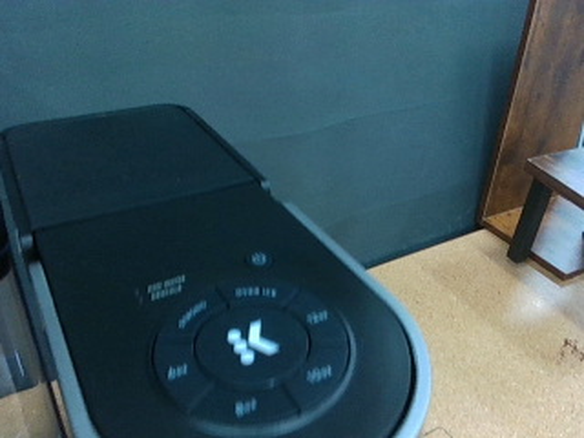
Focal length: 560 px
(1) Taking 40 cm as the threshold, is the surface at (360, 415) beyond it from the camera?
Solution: no
